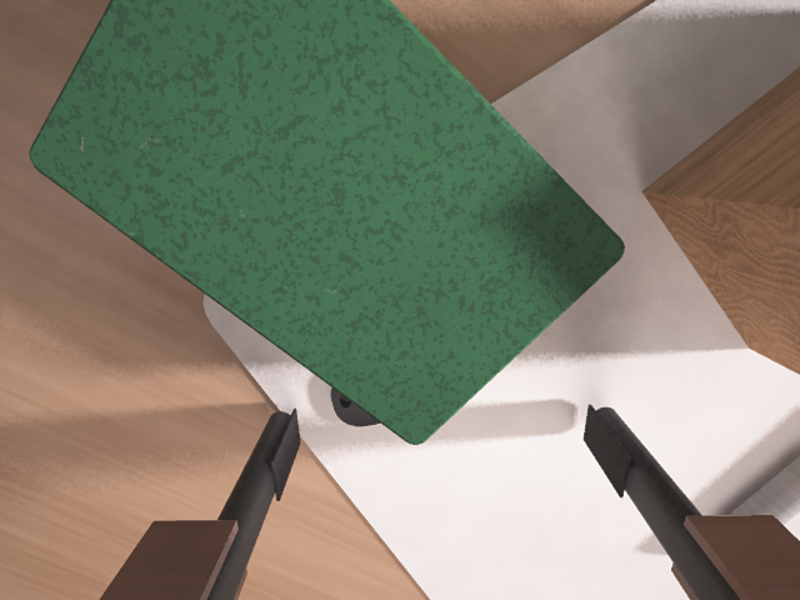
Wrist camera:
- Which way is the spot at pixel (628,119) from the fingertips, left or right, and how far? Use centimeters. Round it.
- It's 4 cm to the right.
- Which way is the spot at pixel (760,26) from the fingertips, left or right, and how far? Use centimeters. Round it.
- It's 7 cm to the right.
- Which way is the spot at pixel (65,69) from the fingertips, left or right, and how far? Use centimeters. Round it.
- It's 9 cm to the left.
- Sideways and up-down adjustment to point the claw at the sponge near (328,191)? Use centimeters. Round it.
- Shift it 2 cm to the left and 7 cm up.
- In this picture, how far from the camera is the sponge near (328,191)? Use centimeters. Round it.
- The camera is 7 cm from the sponge near (328,191).
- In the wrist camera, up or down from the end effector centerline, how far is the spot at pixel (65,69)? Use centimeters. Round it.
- Offset is 10 cm up.
